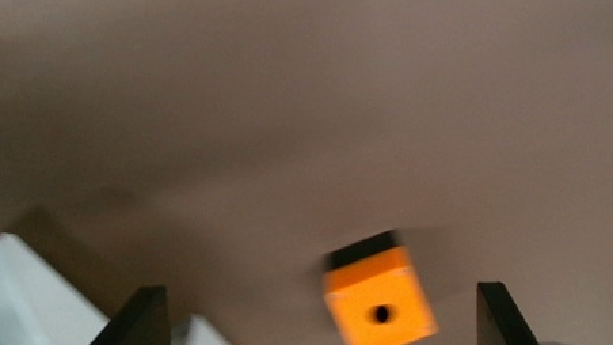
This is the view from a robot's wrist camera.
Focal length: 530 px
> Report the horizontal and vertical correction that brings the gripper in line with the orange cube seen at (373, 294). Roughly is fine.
The lateral and vertical move bringing the gripper in line with the orange cube seen at (373, 294) is 3 cm to the right and 14 cm down.
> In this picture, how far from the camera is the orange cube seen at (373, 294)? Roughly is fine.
Seen from the camera, the orange cube seen at (373, 294) lies at a depth of 45 cm.
